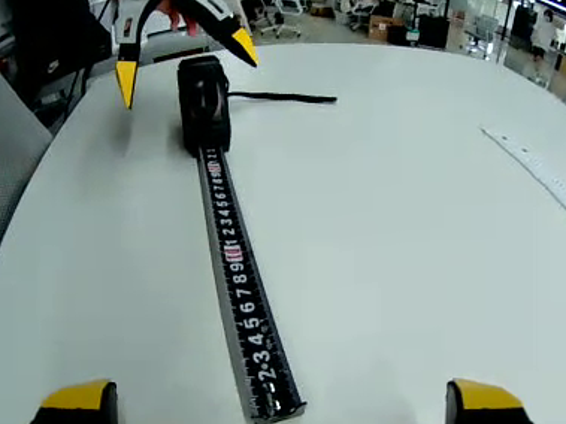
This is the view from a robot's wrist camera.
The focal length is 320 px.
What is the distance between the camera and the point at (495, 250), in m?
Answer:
Roughly 0.208 m from the viewpoint.
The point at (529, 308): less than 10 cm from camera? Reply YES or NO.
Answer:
NO
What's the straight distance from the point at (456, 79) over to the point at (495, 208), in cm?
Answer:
About 41.7 cm.
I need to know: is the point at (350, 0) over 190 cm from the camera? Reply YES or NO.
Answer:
YES
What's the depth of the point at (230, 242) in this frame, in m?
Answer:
Depth: 0.198 m.
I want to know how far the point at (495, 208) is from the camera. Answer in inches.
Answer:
It's roughly 9.6 in from the lens.
